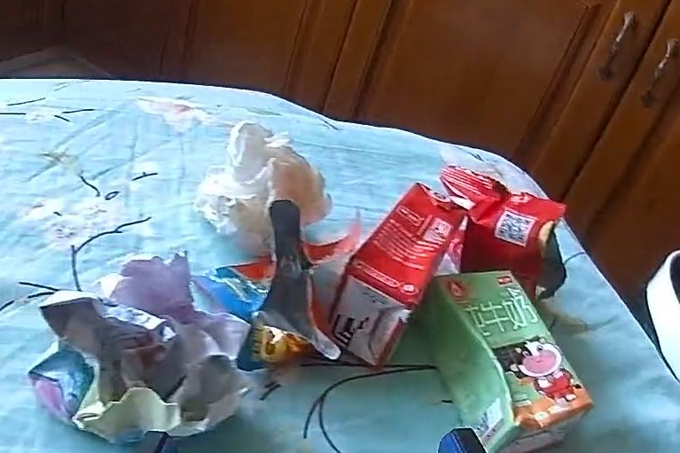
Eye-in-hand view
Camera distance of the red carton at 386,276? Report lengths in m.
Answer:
The camera is 0.222 metres from the red carton at 386,276.
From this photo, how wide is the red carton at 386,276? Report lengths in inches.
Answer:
Approximately 1.3 inches.
